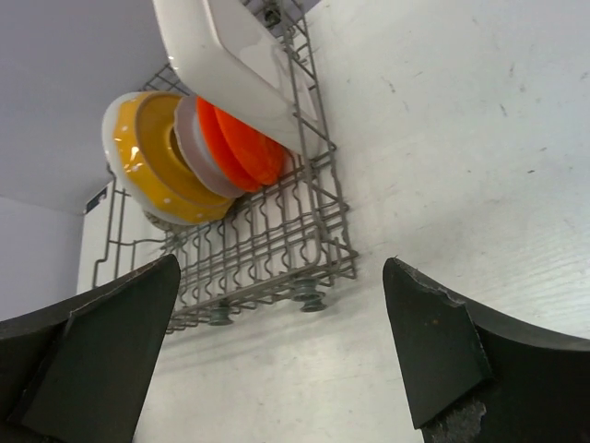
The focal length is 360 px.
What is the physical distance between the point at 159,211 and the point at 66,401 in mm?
386

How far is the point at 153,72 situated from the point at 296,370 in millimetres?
562

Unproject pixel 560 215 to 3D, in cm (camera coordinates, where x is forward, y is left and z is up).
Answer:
(29.2, -21.7, 0.9)

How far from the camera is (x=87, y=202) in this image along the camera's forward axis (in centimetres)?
93.2

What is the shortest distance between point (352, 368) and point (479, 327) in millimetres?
318

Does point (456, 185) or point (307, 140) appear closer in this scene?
point (456, 185)

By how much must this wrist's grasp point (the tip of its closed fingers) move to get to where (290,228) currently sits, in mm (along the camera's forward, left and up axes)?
(323, 0, 15)

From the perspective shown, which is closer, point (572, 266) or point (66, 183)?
point (572, 266)

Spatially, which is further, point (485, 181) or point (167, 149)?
point (167, 149)

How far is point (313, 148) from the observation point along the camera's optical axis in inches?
17.65

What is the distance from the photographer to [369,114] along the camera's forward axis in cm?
44.1

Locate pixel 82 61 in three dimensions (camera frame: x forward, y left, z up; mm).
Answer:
(598, 357, 277)

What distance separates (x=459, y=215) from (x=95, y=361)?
0.33m

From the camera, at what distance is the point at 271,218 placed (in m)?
0.50

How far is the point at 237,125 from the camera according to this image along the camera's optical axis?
400 mm

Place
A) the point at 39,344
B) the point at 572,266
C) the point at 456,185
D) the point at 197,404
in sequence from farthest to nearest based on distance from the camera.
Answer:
the point at 197,404 → the point at 456,185 → the point at 572,266 → the point at 39,344

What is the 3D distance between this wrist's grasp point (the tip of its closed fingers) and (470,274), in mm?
241

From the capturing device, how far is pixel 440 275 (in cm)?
34.0

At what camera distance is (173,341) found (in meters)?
0.57

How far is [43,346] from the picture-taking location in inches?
2.76

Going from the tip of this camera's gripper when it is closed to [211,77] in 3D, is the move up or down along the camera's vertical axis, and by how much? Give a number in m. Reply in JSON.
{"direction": "up", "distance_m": 0.136}

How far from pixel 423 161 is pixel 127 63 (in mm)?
532

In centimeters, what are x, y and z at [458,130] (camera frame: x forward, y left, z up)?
(36.5, -16.6, 9.8)

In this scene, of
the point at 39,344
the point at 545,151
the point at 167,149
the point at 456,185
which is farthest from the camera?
the point at 167,149

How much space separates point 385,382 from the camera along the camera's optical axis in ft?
1.14

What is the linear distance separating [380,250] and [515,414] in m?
0.33

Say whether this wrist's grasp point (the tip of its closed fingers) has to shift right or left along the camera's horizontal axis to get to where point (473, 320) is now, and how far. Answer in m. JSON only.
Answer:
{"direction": "right", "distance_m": 0.048}
